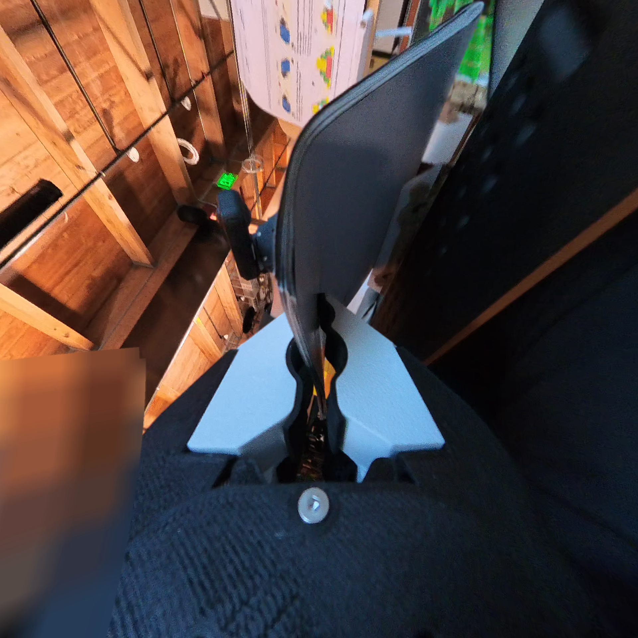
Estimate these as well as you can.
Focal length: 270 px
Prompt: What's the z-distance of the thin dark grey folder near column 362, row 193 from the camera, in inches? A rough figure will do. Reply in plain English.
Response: The z-distance from the camera to the thin dark grey folder near column 362, row 193 is 5 inches.

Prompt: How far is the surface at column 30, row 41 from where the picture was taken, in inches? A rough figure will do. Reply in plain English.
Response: The distance between the lens and the surface at column 30, row 41 is 80 inches.

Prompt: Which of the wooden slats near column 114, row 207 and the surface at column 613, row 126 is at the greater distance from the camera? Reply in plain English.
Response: When the wooden slats near column 114, row 207 and the surface at column 613, row 126 are compared by camera distance, the farther is the wooden slats near column 114, row 207.

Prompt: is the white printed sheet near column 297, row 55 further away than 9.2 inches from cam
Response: yep

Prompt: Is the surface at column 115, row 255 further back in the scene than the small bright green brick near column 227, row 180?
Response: nope

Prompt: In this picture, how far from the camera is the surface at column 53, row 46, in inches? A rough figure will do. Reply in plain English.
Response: From the lens, the surface at column 53, row 46 is about 85 inches away.

